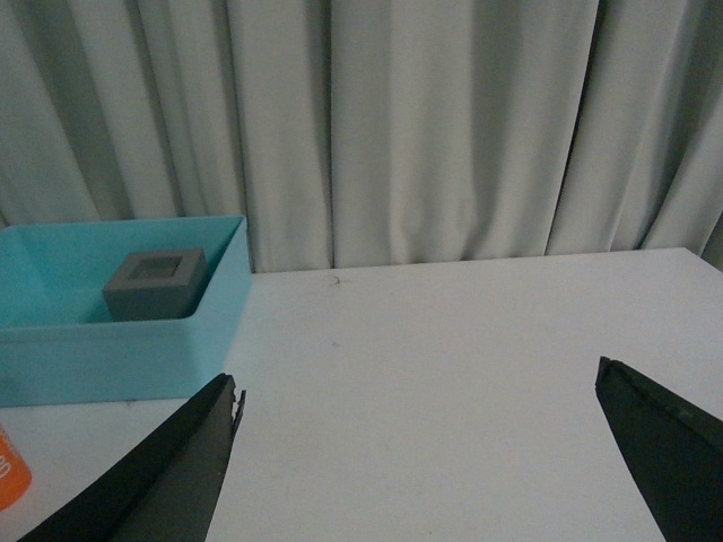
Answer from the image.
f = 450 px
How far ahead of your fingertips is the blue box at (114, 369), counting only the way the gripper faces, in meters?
about 0.25 m
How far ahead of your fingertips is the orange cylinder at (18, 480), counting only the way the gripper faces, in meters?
about 0.15 m
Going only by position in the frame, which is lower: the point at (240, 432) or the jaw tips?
the point at (240, 432)
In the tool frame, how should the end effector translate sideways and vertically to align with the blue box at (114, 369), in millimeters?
246 mm left, 222 mm down
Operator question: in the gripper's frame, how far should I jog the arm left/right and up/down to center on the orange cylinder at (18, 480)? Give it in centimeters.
29 cm left, 25 cm down
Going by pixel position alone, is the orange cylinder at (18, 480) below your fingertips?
yes
